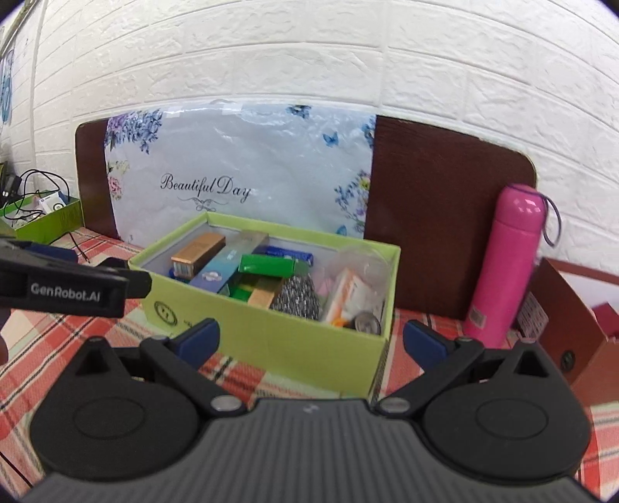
<question>Which has more distance from the camera: the spot at pixel x=340, y=354 or the spot at pixel x=386, y=211?
[A] the spot at pixel x=386, y=211
[B] the spot at pixel x=340, y=354</question>
<answer>[A] the spot at pixel x=386, y=211</answer>
<question>Tell me the distance from the viewpoint to the spot at pixel x=401, y=186.
[A] 0.154m
[B] 0.320m</question>
<answer>[B] 0.320m</answer>
<question>Along the viewing direction, how far away is the spot at pixel x=503, y=268?
[A] 0.266m
[B] 0.170m</question>
<answer>[A] 0.266m</answer>
